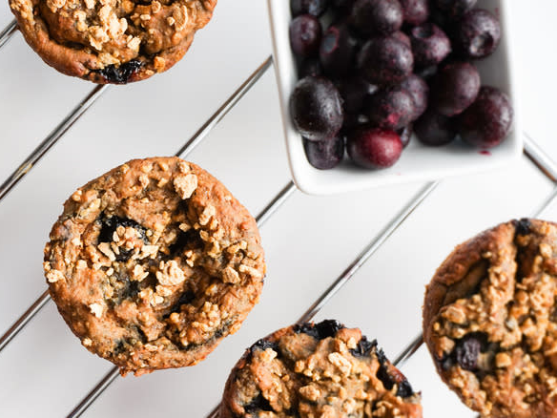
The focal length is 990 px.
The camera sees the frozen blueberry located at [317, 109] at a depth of 12.2 inches.
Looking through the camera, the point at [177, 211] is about 13.5 inches away.
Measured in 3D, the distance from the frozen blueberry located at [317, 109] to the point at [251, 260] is 2.3 inches.
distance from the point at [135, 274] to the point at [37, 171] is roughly 2.5 inches
